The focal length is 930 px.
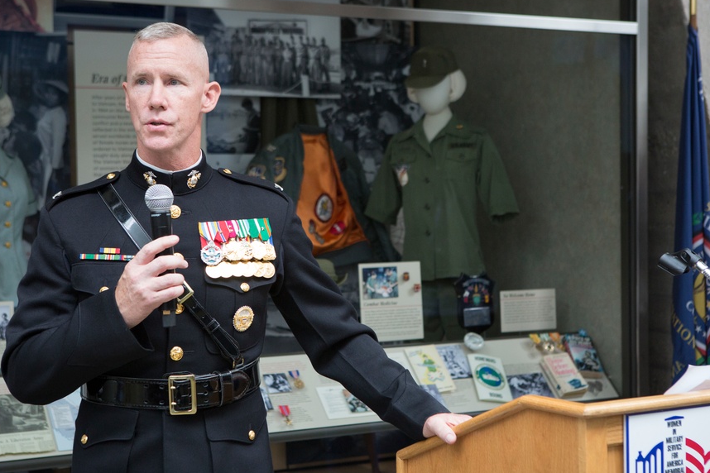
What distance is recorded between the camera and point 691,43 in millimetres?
3639

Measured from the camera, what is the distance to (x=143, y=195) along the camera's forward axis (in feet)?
5.44

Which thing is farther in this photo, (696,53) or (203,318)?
(696,53)

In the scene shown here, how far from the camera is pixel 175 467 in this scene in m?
1.55

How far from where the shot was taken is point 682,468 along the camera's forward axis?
140 cm

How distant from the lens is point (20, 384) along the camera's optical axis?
1.50m

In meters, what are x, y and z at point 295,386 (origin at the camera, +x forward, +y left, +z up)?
(3.43, 0.22, -0.56)

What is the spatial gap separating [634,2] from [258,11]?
154cm

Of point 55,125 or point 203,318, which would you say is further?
point 55,125

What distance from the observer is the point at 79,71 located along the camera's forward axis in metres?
3.31

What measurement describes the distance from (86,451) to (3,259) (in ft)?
5.88

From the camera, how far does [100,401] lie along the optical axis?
1.57 m

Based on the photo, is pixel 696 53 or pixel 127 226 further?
pixel 696 53

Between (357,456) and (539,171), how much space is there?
1.38 metres

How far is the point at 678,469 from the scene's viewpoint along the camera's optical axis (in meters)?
1.40

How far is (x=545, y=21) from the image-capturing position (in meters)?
3.73

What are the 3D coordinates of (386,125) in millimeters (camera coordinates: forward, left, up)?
(3728, -128, 446)

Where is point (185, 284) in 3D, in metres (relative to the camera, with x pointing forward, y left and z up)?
(1.45, 0.26, -0.07)

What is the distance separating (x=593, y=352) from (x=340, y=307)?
2.39 metres

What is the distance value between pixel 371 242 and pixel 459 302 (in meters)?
0.44

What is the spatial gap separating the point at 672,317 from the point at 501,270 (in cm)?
69
